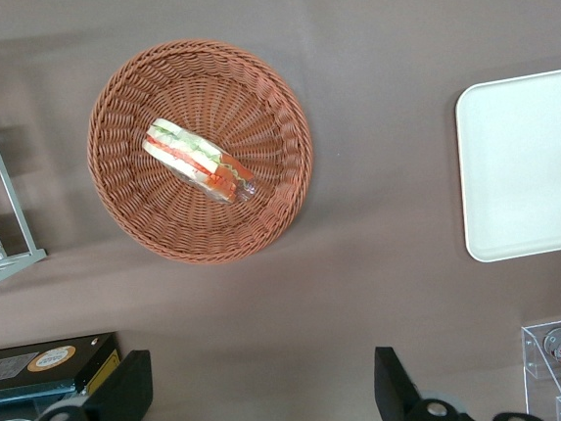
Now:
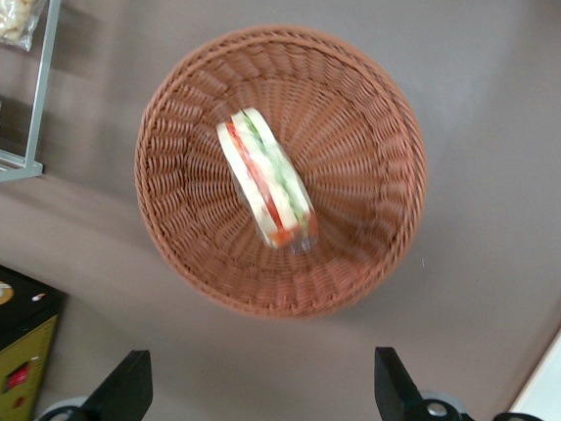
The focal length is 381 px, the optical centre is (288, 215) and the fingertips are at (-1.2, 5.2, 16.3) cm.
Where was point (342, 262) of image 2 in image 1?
[281, 186]
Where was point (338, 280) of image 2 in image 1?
[285, 198]
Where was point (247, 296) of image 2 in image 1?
[231, 246]
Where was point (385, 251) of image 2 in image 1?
[299, 158]
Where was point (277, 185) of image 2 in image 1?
[194, 151]
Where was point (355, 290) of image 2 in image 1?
[296, 195]
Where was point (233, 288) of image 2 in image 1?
[219, 247]
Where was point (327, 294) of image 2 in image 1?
[282, 211]
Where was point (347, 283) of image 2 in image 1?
[290, 195]
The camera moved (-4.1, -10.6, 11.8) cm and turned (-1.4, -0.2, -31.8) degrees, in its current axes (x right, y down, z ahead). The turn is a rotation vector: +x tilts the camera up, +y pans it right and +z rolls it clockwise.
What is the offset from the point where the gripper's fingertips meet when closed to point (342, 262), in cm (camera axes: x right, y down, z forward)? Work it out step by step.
Same point in image 1: (281, 186)
Lens distortion: small
With the camera's turn undone = (281, 186) rotated by (1.4, 0.2, 31.8) degrees = (301, 178)
Disparity in y = 178 - 262 = -84 px
Pixels from centre = 178 - 215 = -37 px
Depth = (focal length * move down - pixels from centre * move ahead) / disparity = (381 * (-10.6) - (-37) * 11.8) / (-84) = (-4038.6 - (-436.6)) / (-84) = -3602 / (-84) = 42.9 cm
Right of the camera = (x - centre x) * depth / focal length = (342 - 288) * 42.9 / 381 = 6.1 cm
Down from the camera = (y - centre y) * depth / focal length = (262 - 215) * 42.9 / 381 = 5.3 cm
From the fingertips = (right, down, depth) - fingertips = (6.1, 5.3, 42.9) - (-1.2, 5.2, 16.3) = (7.3, 0.1, 26.6) cm
Between the fingers? no
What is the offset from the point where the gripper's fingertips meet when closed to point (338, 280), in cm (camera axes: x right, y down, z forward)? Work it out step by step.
Same point in image 1: (285, 198)
Lens distortion: small
With the camera's turn undone = (285, 198) rotated by (1.4, 0.2, 31.8) degrees = (298, 190)
Disparity in y = 190 - 280 = -90 px
Pixels from centre = 190 - 215 = -25 px
Depth = (focal length * move down - pixels from centre * move ahead) / disparity = (381 * (-10.6) - (-25) * 11.8) / (-90) = (-4038.6 - (-295)) / (-90) = -3743.6 / (-90) = 41.6 cm
Right of the camera = (x - centre x) * depth / focal length = (338 - 288) * 41.6 / 381 = 5.5 cm
Down from the camera = (y - centre y) * depth / focal length = (280 - 215) * 41.6 / 381 = 7.1 cm
From the fingertips = (right, down, depth) - fingertips = (5.5, 7.1, 41.6) - (-1.2, 5.2, 16.3) = (6.7, 1.9, 25.3) cm
Between the fingers? no
